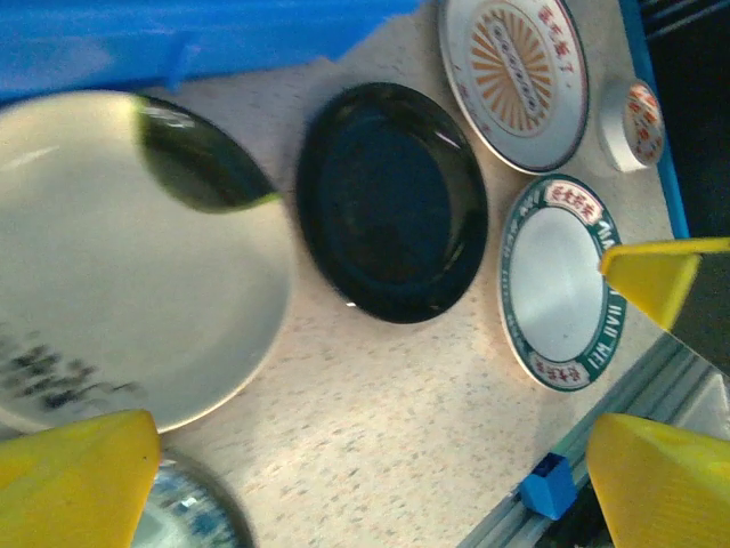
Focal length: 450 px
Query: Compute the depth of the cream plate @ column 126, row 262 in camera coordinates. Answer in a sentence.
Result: Seen from the camera, the cream plate @ column 126, row 262 lies at a depth of 20.7 centimetres.
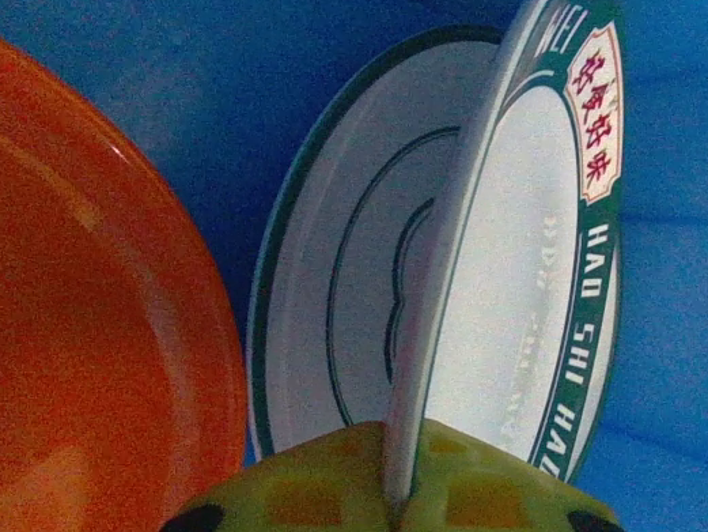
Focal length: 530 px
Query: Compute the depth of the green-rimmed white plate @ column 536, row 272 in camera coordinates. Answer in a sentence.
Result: Seen from the camera, the green-rimmed white plate @ column 536, row 272 lies at a depth of 17.7 centimetres.
